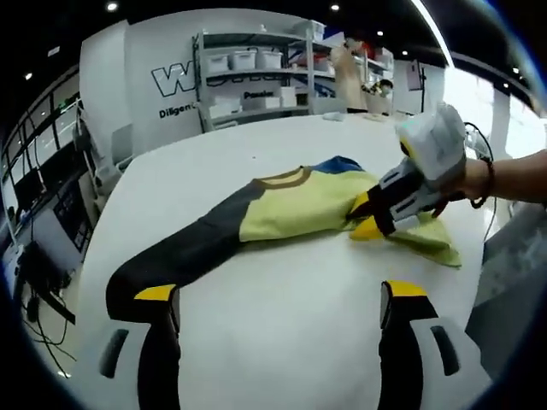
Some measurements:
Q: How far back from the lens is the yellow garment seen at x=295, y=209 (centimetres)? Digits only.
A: 24.7
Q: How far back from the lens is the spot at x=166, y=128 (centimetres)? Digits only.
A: 197.4
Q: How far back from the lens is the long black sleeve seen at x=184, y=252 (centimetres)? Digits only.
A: 21.5
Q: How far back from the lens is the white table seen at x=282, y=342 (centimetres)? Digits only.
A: 13.4
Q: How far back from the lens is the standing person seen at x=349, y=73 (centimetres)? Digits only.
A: 122.3
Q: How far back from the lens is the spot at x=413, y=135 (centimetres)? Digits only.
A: 12.7
